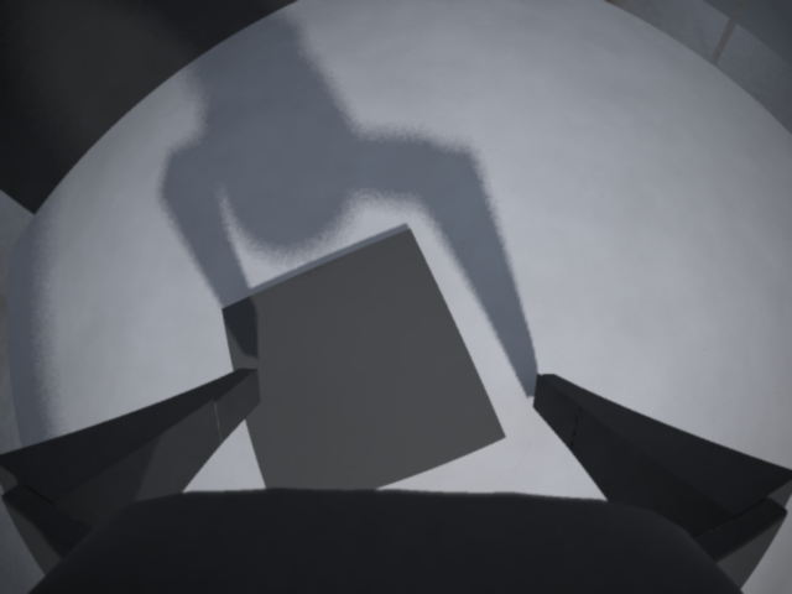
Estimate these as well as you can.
The gripper's vertical error to the tile, expressed in its own frame, is 0.1 inches up.
The remaining forward travel before the fingers are even with the tile is 0.5 inches.
Only counting the approach direction, the spot at pixel (30, 288) is forward of the fingertip plane by 2.9 inches.
Relative to the jaws and in their own frame, the spot at pixel (161, 285) is 5.3 inches left, 1.4 inches up and 1.9 inches forward.
